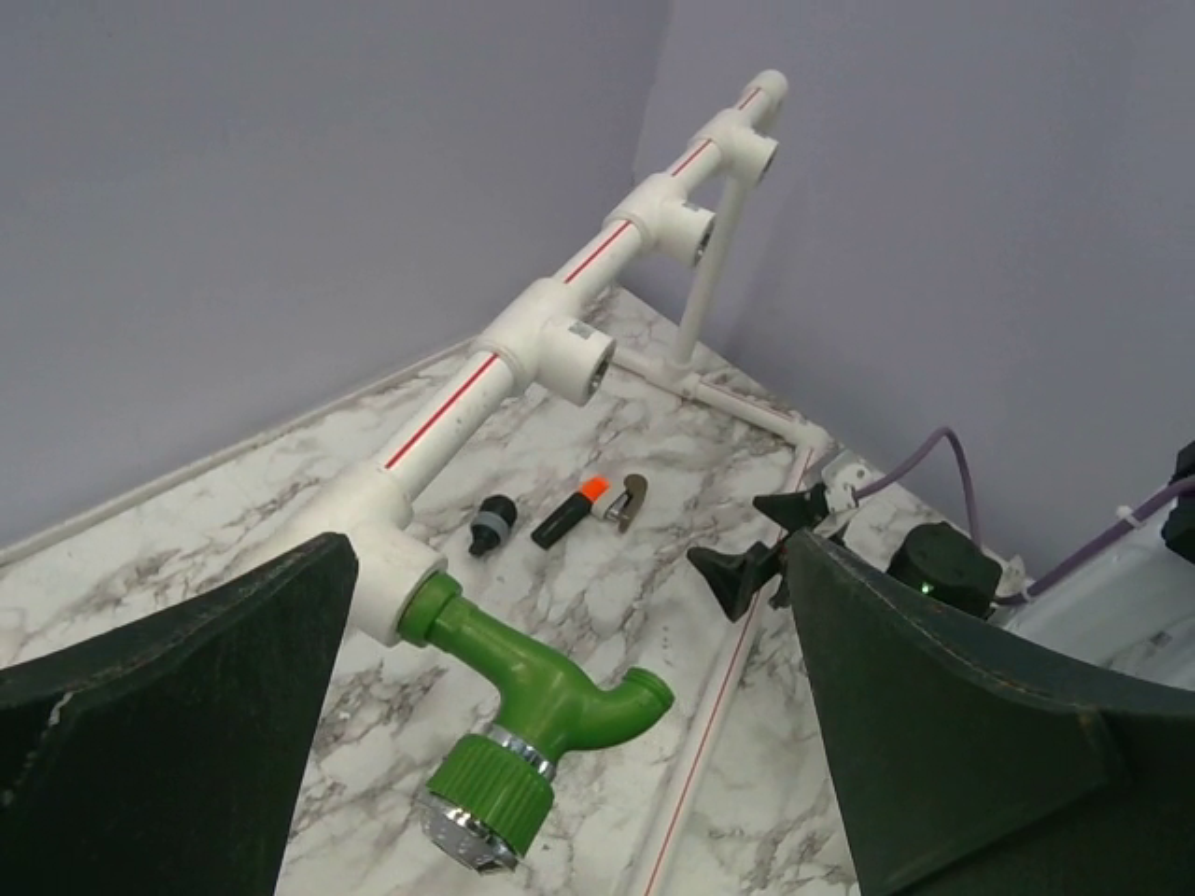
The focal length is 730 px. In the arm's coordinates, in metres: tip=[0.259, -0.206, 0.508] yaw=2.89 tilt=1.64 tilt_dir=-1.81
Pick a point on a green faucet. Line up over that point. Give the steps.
Green faucet: pixel (488, 798)
Going straight down, the gripper lands at: (523, 768)
Error right in the image ≈ -0.010 m
Error up in the image ≈ -0.010 m
Image right, in the arm's axes = (cos(yaw), sin(yaw)) = (cos(2.89), sin(2.89)) = (-0.969, 0.249)
Image up, in the arm's axes = (-sin(yaw), cos(yaw)) = (-0.249, -0.969)
Move = error right * image right + error up * image up = -0.010 * (-0.969, 0.249) + (-0.010) * (-0.249, -0.969) = (0.012, 0.007) m
Goal = tip + move = (0.259, -0.206) + (0.012, 0.007) = (0.271, -0.199) m
Distance to move = sqrt(0.012^2 + 0.007^2) = 0.014 m
Lined up to begin with (within 0.02 m)? 0.014 < 0.02, so yes
